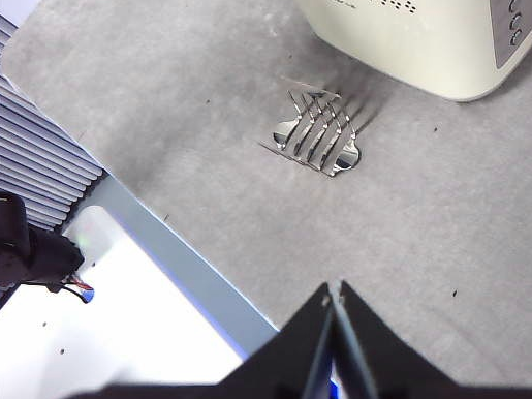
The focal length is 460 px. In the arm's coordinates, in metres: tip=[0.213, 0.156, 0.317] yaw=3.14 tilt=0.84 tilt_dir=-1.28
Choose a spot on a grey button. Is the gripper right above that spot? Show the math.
Grey button: at (515, 1)
Going straight down, the gripper lands at: (447, 385)
Error right in the image: about 0.088 m
Error up in the image: about 0.268 m
Image right, in the arm's axes = (cos(yaw), sin(yaw)) = (cos(3.14), sin(3.14)) = (-1.000, 0.002)
Image up, in the arm's axes = (-sin(yaw), cos(yaw)) = (-0.002, -1.000)
Move = error right * image right + error up * image up = 0.088 * (-1.000, 0.002) + 0.268 * (-0.002, -1.000) = (-0.089, -0.268) m
New position = tip + move = (0.213, 0.156) + (-0.089, -0.268) = (0.124, -0.112) m
Distance to move = sqrt((-0.089)^2 + (-0.268)^2) = 0.282 m
Lined up (within 0.02 m)? 0.282 >= 0.02, so no
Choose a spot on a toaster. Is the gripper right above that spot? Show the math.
Toaster: at (446, 25)
Going straight down, the gripper lands at: (447, 385)
Error right in the image: about 0.035 m
Error up in the image: about 0.243 m
Image right, in the arm's axes = (cos(yaw), sin(yaw)) = (cos(3.14), sin(3.14)) = (-1.000, 0.002)
Image up, in the arm's axes = (-sin(yaw), cos(yaw)) = (-0.002, -1.000)
Move = error right * image right + error up * image up = 0.035 * (-1.000, 0.002) + 0.243 * (-0.002, -1.000) = (-0.035, -0.243) m
New position = tip + move = (0.213, 0.156) + (-0.035, -0.243) = (0.178, -0.087) m
Distance to move = sqrt((-0.035)^2 + (-0.243)^2) = 0.246 m
Lined up (within 0.02 m)? 0.246 >= 0.02, so no
